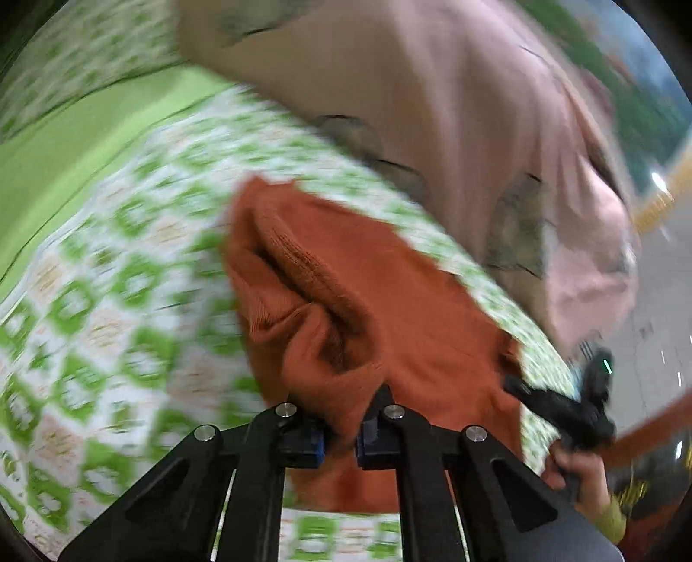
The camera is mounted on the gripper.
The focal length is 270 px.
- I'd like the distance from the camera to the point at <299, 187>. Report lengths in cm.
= 28.4
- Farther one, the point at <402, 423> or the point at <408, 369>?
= point at <408, 369>
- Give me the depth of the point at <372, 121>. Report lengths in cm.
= 31.7
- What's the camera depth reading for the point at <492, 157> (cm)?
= 30.9
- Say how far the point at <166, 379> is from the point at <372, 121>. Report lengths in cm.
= 38.1
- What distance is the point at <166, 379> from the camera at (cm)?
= 14.9
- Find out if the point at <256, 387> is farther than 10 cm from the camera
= yes
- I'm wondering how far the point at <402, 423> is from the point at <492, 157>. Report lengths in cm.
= 39.3
